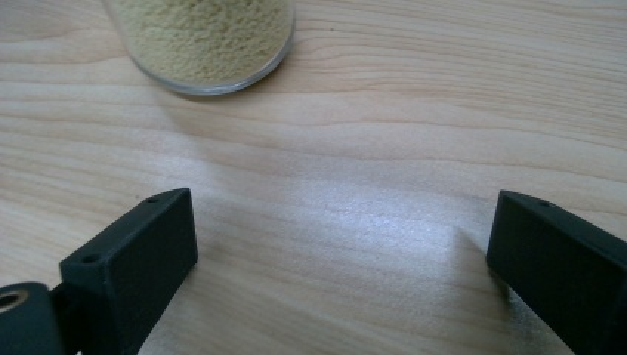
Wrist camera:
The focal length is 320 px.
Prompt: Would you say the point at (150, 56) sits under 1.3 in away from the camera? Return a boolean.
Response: false

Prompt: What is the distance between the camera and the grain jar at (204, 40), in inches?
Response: I'd say 2.6 in.

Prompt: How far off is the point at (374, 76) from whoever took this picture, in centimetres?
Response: Around 8.7 cm.

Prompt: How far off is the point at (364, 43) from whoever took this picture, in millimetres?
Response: 93 mm, roughly.

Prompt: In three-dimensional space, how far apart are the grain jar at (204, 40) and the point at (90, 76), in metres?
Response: About 0.046 m, straight-line.

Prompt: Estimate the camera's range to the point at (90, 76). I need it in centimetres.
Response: The point at (90, 76) sits about 8.8 cm away.

